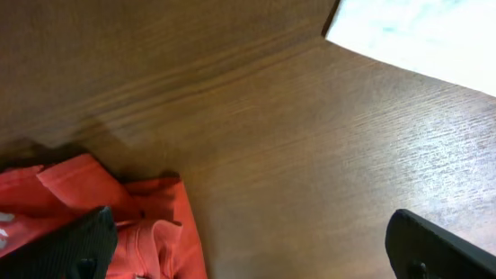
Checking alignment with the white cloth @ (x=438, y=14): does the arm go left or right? right
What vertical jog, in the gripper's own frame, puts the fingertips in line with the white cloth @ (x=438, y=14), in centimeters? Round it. 5cm up
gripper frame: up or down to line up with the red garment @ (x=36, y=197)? down
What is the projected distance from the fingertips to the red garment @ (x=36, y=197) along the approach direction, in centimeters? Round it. 14cm
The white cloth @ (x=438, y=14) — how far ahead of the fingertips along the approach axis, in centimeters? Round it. 17cm
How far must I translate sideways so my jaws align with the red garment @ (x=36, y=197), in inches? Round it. 8in left
